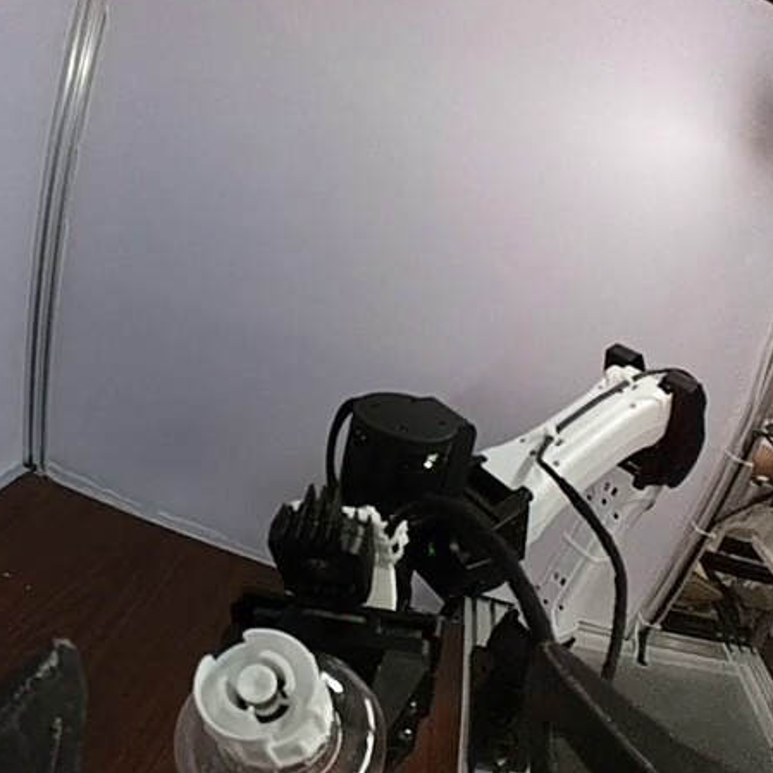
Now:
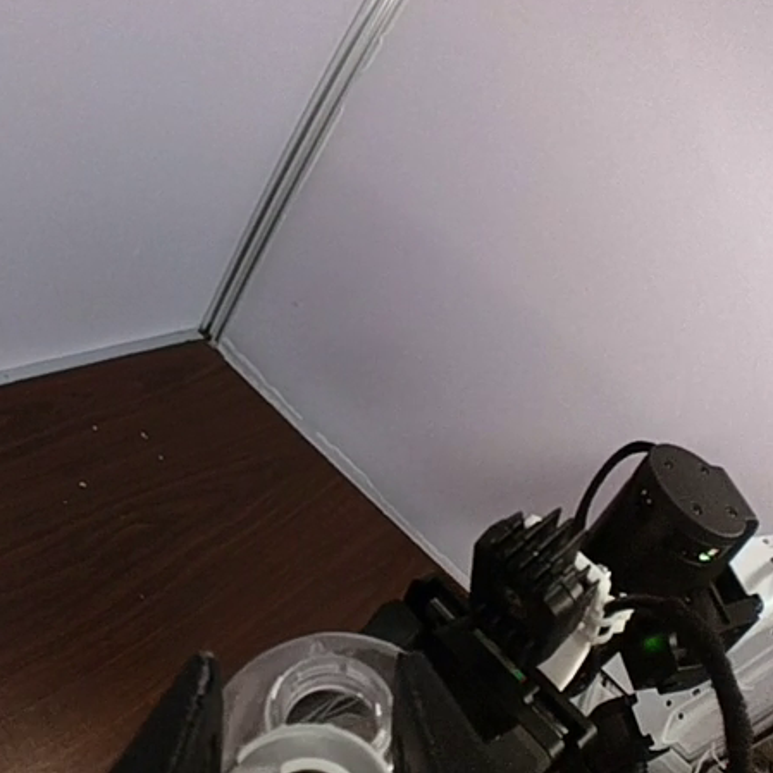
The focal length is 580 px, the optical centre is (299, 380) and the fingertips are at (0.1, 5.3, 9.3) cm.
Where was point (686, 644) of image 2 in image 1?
[466, 546]
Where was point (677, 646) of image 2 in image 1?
[460, 550]
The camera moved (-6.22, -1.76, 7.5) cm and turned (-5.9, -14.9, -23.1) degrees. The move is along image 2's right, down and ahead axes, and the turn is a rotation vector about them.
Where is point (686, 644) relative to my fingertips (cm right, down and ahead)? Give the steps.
In image 1: (466, 546)
Lens distortion: too large to triangulate
Estimated depth: about 21.9 cm
Right of the camera: about 18.8 cm
Down from the camera: about 12.8 cm
From the fingertips = (right, down, depth) - fingertips = (18.8, 12.8, 21.9) - (0.1, 5.3, 9.3) = (18.7, 7.5, 12.6) cm
Is that point where the fingertips would close? no
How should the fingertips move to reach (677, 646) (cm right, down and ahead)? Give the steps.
In image 1: (460, 550)
Lens distortion: too large to triangulate
Estimated depth: about 22.3 cm
Right of the camera: about 18.6 cm
Down from the camera: about 13.1 cm
From the fingertips = (right, down, depth) - fingertips = (18.6, 13.1, 22.3) - (0.1, 5.3, 9.3) = (18.5, 7.8, 13.0) cm
Is that point where the fingertips would close? no
